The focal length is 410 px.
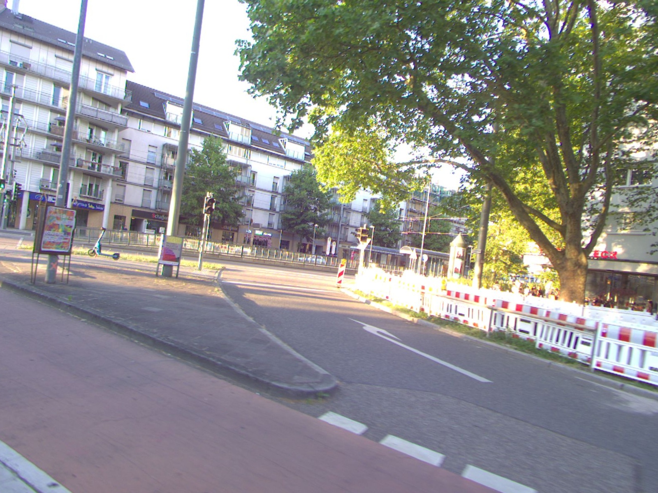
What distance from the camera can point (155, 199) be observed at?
52.5 m

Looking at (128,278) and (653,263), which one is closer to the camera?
(128,278)

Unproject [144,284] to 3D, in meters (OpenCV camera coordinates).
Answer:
(-4.69, 0.94, 10.22)

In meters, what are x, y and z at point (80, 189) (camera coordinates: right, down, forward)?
(-27.83, -6.10, 45.07)

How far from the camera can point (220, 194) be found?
54674mm

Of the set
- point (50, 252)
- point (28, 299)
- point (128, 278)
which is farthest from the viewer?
point (128, 278)

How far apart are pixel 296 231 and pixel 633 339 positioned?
53.2 metres

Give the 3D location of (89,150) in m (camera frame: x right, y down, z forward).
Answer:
(-27.05, -10.42, 45.47)

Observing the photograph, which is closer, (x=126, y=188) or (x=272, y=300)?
(x=272, y=300)

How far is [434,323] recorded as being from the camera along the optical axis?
11.7 m

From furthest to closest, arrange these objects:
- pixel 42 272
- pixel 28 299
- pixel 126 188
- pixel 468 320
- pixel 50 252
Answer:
pixel 126 188, pixel 468 320, pixel 42 272, pixel 50 252, pixel 28 299

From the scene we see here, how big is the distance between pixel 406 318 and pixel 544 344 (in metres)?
4.33

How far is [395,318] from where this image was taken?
481 inches

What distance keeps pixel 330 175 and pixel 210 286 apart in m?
11.1

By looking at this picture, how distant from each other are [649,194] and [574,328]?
20746 mm

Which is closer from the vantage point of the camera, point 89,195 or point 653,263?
point 653,263

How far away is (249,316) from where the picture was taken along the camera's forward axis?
801 centimetres

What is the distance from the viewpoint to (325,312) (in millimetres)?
11084

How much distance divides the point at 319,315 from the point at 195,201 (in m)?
41.4

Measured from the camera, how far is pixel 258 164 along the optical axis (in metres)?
61.0

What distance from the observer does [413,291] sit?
14.3 m

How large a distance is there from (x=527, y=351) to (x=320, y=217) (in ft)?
168

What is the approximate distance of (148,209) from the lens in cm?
5200
